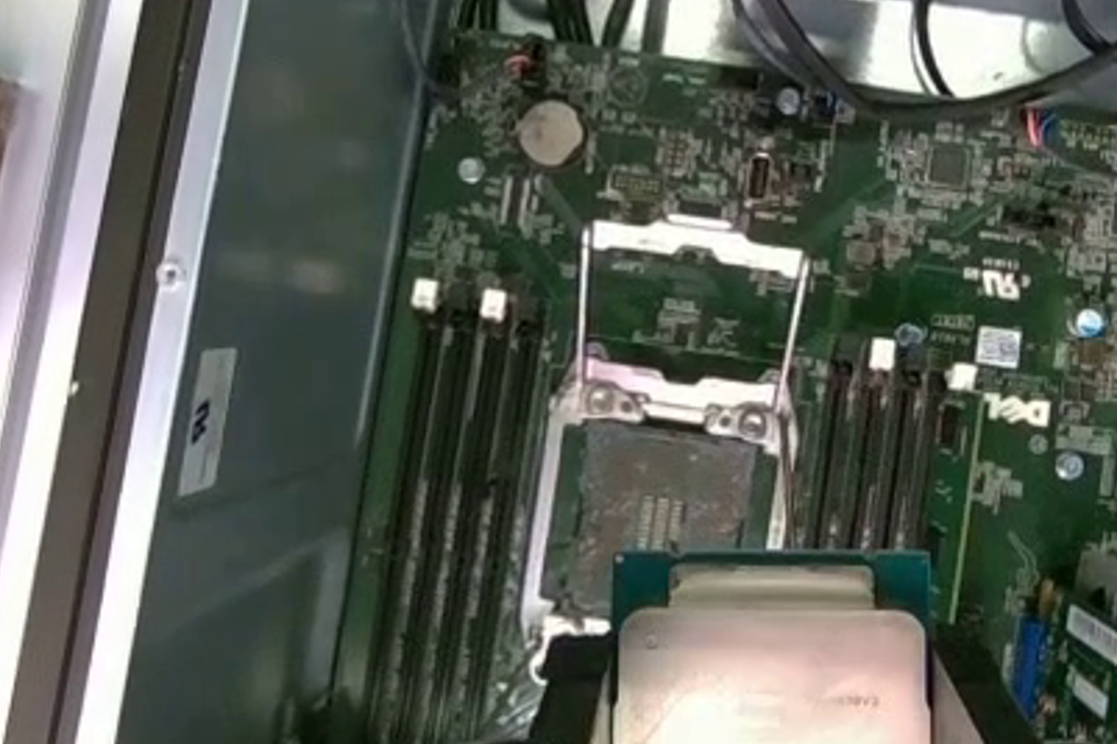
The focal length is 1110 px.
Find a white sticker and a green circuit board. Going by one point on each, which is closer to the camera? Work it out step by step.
White sticker: pixel (207, 413), depth ≈ 22.7 cm
Green circuit board: pixel (981, 321), depth ≈ 33.9 cm
Compare the depths: 22.7 < 33.9
Closer to the camera: white sticker
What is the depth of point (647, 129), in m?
0.34
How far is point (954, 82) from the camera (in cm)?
35.7
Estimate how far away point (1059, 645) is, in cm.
30.8
